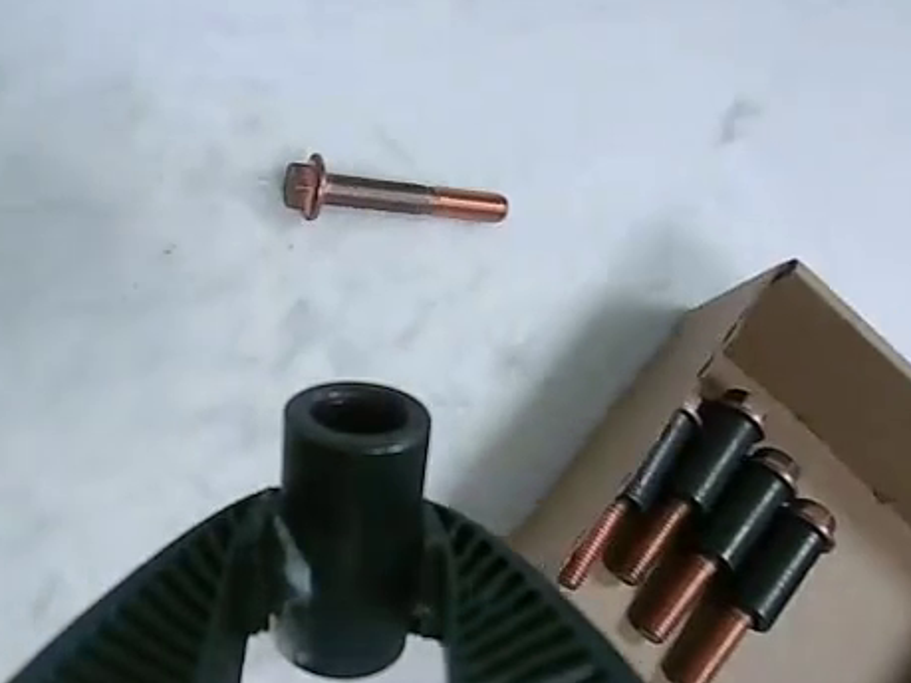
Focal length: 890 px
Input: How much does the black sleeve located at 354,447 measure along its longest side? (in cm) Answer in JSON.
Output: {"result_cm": 4.2}
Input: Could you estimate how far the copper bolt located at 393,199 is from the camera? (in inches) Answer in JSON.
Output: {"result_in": 10.9}
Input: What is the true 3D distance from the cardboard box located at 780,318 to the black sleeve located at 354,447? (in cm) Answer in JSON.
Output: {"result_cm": 20.8}
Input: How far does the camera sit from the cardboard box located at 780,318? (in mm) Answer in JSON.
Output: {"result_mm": 276}
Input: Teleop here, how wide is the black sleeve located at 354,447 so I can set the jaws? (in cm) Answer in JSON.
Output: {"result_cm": 1.9}
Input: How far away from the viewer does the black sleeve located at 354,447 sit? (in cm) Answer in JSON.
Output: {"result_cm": 11.4}
